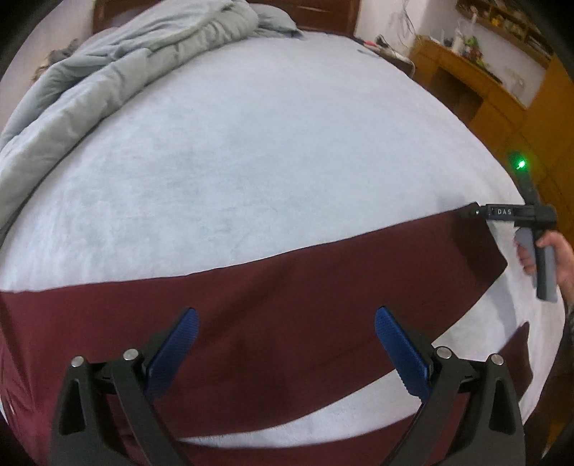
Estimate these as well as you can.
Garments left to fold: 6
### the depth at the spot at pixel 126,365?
roughly 57 mm

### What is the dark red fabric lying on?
The dark red fabric is lying on a bed covered with a white sheet.

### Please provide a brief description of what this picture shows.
The picture shows a dark red piece of fabric spread on a white-covered bed, with black and blue gripper jaws in the foreground and a hand holding another gripping device at the right.

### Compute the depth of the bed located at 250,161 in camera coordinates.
roughly 297 mm

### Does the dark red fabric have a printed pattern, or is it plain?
The dark red fabric is plain, with no printed pattern visible.

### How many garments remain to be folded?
There are 6 garments left to fold.

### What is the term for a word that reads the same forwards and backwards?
Such a word is called a palindrome.

